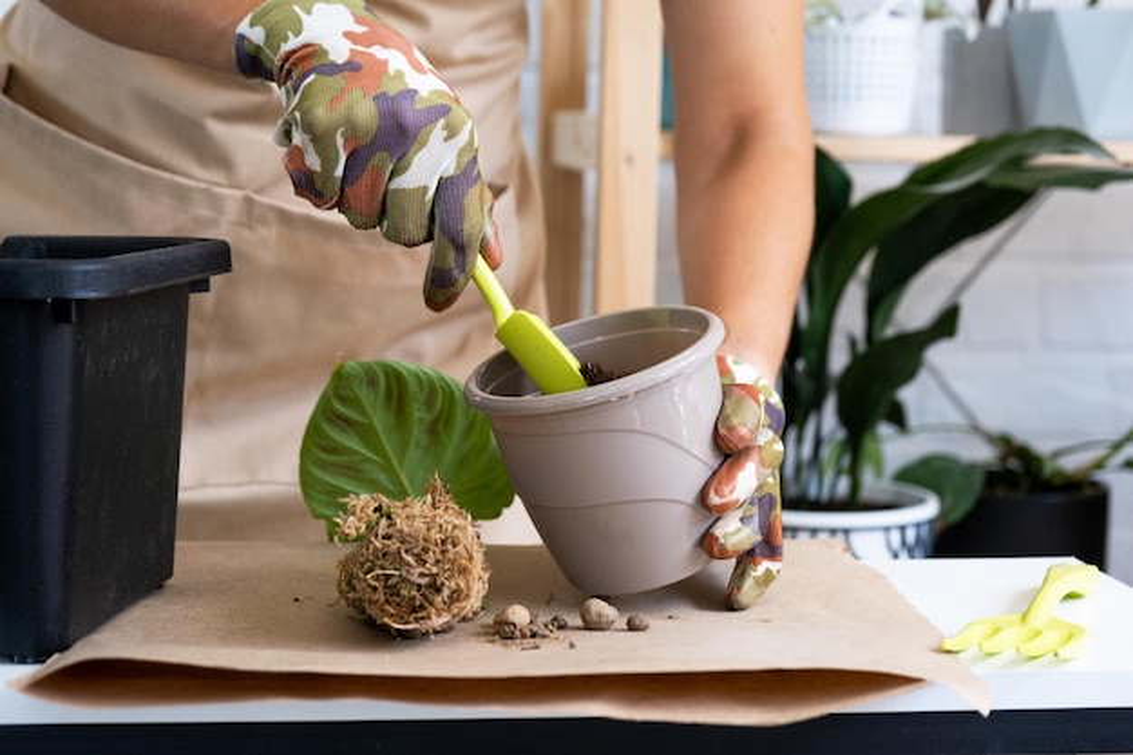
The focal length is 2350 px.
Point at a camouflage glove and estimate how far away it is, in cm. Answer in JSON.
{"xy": [746, 482], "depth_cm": 122.5}
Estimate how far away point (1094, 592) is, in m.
1.292
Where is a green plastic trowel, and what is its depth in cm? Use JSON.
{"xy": [529, 339], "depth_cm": 123.6}
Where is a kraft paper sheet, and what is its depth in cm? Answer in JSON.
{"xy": [565, 670], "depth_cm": 108.6}
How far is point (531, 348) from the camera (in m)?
1.237
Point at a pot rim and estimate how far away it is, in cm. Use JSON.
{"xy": [605, 388], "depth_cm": 116.5}
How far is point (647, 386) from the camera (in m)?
1.171
